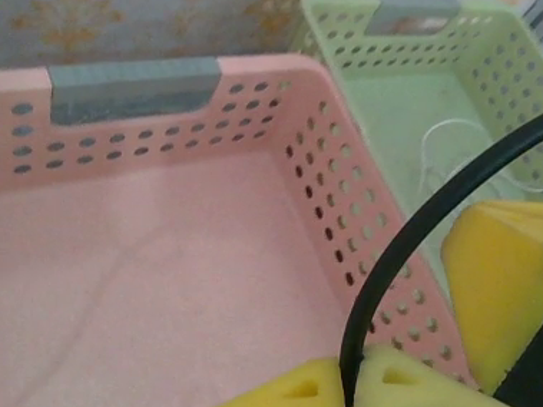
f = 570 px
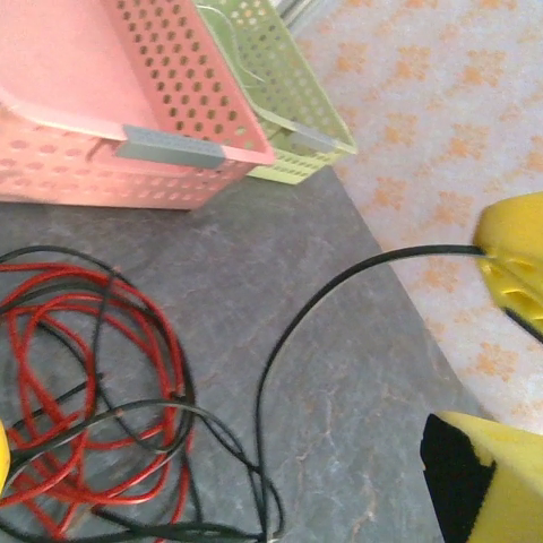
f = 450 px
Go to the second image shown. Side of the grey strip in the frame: left.
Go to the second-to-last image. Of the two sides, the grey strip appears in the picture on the left.
